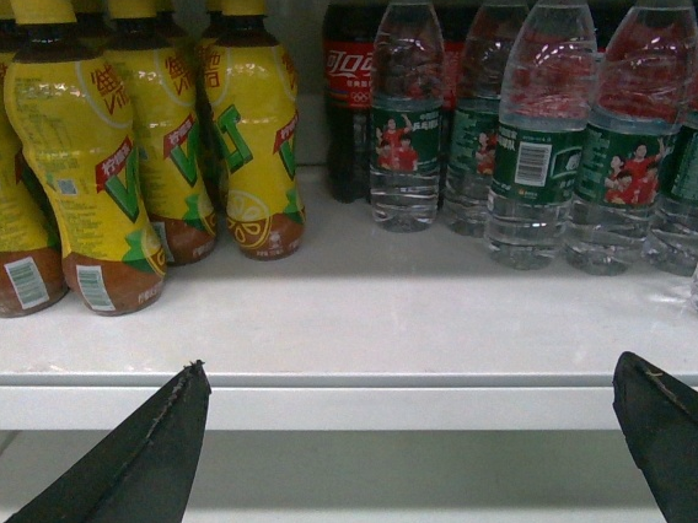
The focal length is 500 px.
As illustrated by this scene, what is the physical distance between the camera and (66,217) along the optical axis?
31.7 centimetres

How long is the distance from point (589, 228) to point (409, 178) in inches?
6.03

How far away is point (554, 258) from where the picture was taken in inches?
16.17

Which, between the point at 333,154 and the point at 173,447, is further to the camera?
the point at 333,154

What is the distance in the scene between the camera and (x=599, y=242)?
0.379 m

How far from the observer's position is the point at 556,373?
11.68 inches

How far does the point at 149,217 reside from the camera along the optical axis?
38.7 cm

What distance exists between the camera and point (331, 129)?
50.1 centimetres

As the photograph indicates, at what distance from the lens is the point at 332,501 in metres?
0.491

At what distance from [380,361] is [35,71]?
0.840 ft

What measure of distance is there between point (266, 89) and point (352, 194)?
0.187 m

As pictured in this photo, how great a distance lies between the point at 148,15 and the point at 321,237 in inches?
8.59

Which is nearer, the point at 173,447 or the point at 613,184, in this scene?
the point at 173,447

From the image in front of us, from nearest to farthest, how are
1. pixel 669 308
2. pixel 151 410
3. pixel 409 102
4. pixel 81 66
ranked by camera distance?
pixel 151 410 < pixel 81 66 < pixel 669 308 < pixel 409 102

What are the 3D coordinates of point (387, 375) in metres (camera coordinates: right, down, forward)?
(0.024, 0.070, 0.299)

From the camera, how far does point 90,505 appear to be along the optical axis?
6.4cm

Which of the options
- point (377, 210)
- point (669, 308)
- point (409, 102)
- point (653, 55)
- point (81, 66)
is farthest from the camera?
point (377, 210)

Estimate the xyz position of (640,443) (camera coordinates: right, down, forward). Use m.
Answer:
(0.055, 0.034, 0.089)

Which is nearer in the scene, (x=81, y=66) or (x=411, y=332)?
(x=81, y=66)

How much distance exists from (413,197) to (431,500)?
0.301 m

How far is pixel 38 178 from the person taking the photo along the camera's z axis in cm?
30.8

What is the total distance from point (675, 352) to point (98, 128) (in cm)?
38.2

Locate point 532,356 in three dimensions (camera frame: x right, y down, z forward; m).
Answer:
(0.118, 0.061, 0.311)
